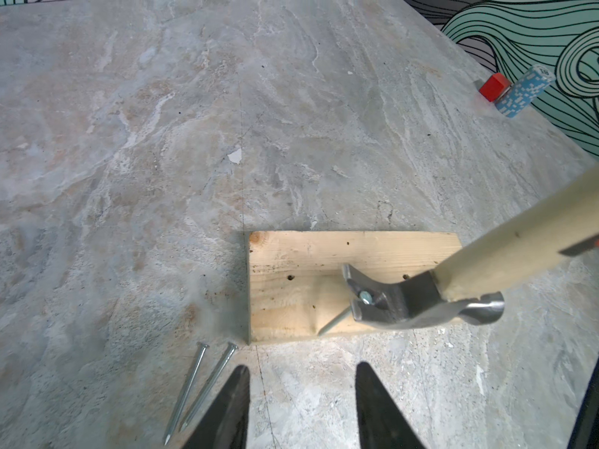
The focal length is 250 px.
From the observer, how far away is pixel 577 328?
0.909 feet

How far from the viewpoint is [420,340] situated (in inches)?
9.17

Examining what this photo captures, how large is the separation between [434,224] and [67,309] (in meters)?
0.359

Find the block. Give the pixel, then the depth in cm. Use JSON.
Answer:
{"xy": [298, 257], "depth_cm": 20.2}

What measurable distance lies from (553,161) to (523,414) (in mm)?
394

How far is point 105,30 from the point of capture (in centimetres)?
32.9

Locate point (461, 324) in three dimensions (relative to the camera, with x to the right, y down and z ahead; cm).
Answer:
(16.3, 9.5, 24.9)

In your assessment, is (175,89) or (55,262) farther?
(175,89)

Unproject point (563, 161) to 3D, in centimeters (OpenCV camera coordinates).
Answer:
(44.9, -10.0, 42.4)

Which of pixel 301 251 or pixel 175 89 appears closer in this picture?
pixel 301 251

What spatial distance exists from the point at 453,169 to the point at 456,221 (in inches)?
3.36

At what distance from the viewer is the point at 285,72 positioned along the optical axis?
0.370 m

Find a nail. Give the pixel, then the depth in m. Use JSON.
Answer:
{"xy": [336, 319], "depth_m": 0.182}

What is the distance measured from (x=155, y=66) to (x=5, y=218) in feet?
0.721

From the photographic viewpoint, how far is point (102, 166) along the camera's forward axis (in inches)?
9.61

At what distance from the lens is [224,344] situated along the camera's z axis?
7.81 inches

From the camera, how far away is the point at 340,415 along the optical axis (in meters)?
0.193

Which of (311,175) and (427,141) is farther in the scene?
(427,141)

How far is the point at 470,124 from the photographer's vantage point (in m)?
0.414
